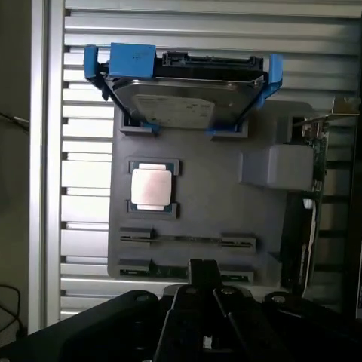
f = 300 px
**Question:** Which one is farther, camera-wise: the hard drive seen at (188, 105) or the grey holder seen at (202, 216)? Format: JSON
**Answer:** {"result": "grey holder"}

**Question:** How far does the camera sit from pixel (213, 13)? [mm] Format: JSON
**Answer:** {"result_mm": 331}

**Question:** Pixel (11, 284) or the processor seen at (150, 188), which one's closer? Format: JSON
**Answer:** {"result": "processor seen at (150, 188)"}

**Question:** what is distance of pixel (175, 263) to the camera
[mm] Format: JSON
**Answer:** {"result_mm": 332}

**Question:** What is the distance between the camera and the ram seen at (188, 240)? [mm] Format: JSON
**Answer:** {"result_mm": 329}

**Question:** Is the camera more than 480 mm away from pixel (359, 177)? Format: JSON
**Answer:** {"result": false}

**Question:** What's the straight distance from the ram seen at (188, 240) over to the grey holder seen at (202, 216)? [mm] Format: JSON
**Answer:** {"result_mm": 31}

